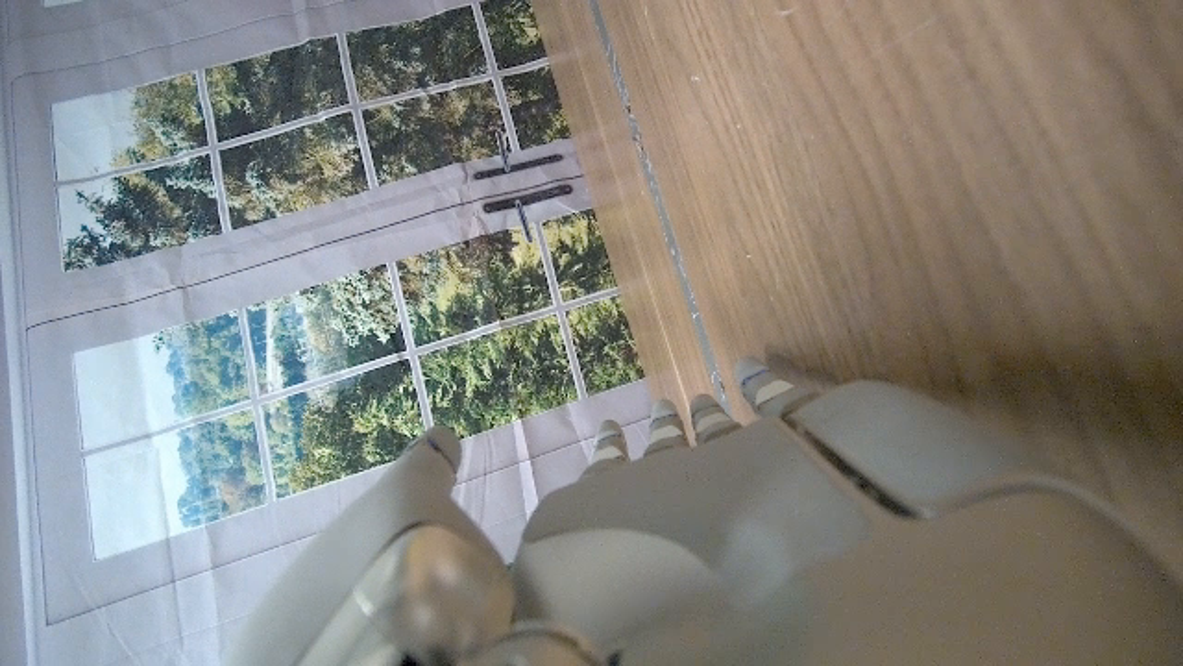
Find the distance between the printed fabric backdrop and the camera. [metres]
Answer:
about 0.543 m
